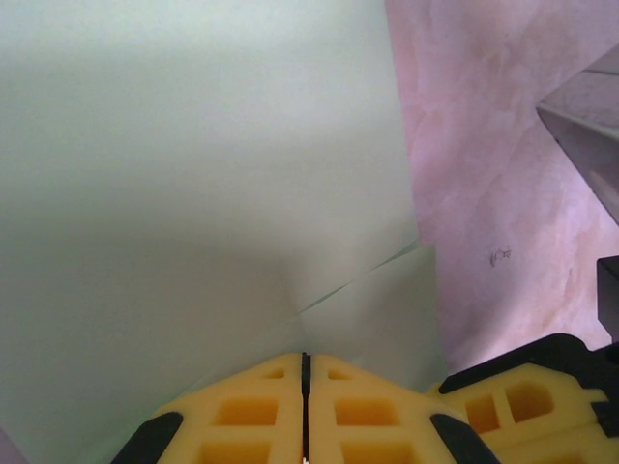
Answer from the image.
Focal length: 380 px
What depth would a depth sensor at the camera report for the spot at pixel (519, 211)?
Options: 14.9 cm | 8.3 cm
14.9 cm
What is the depth value of the spot at pixel (122, 15)?
Options: 6.2 cm | 1.3 cm | 2.9 cm
6.2 cm
Could you estimate how far the spot at pixel (471, 196) is from the camera?
Options: 18.8 cm | 8.7 cm | 12.8 cm | 27.5 cm
12.8 cm
